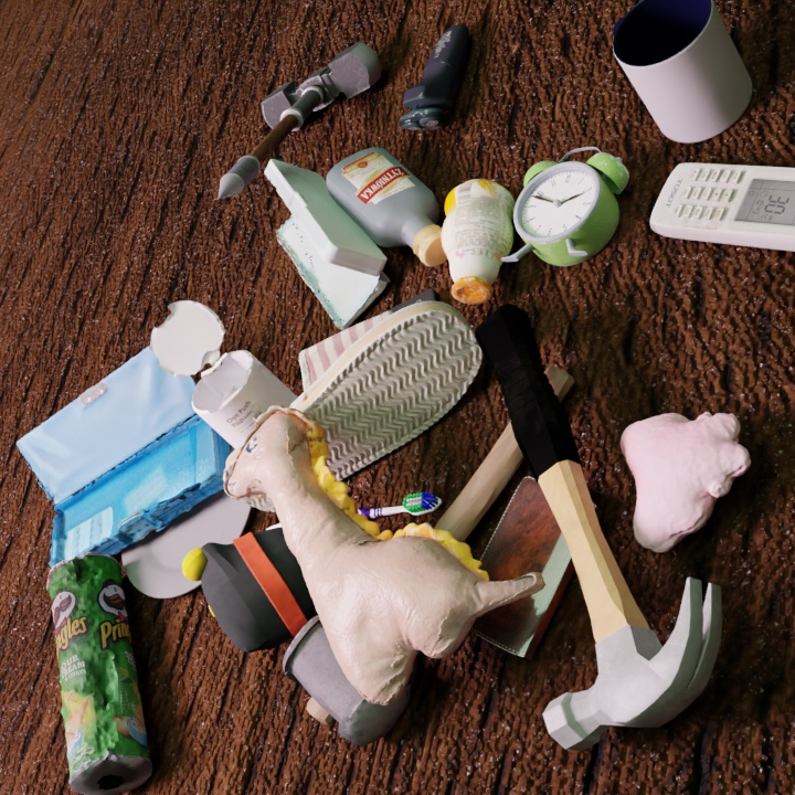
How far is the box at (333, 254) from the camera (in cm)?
102.9
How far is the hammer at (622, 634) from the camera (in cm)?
70.1
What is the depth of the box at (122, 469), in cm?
103.5
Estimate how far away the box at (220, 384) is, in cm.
93.8
